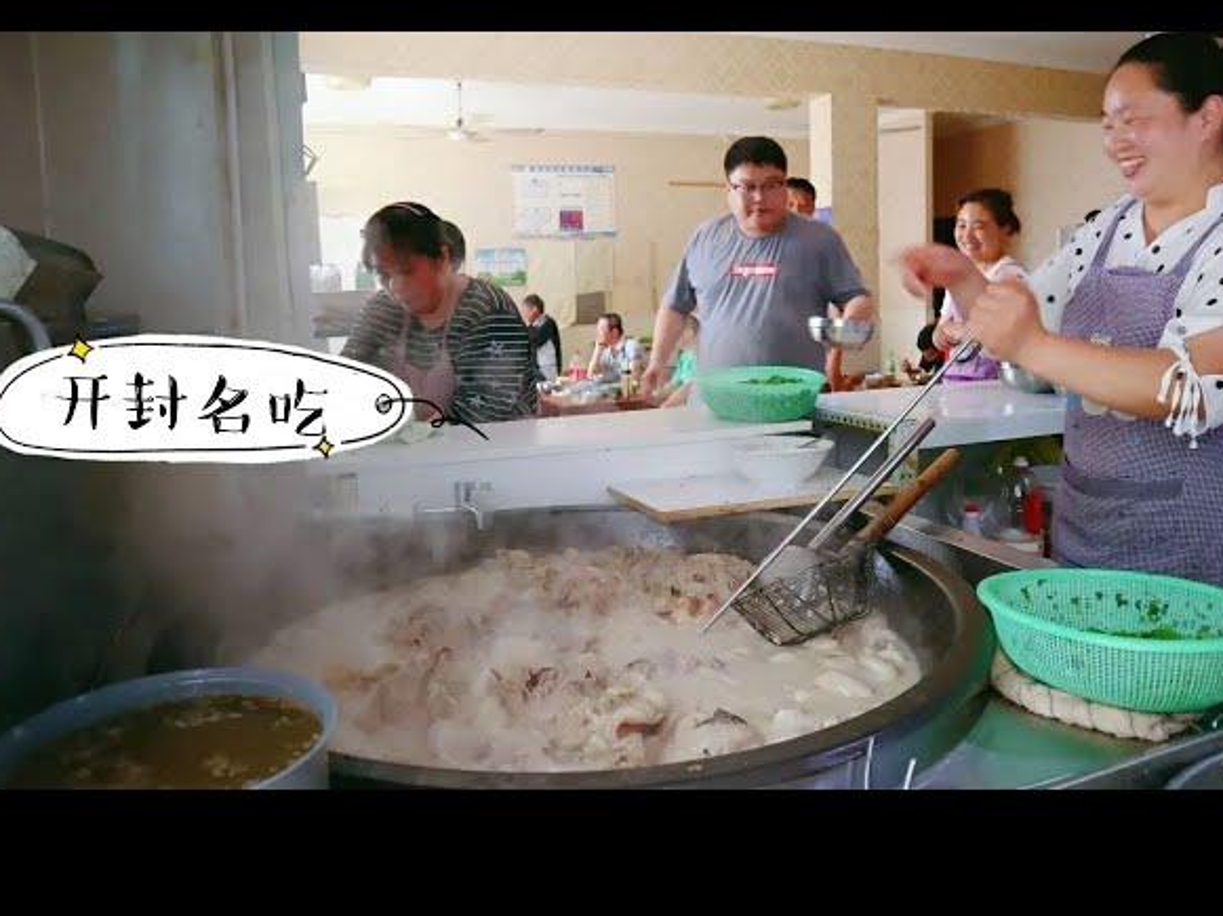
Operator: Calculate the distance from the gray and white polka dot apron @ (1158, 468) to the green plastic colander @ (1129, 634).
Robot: approx. 1.3 ft
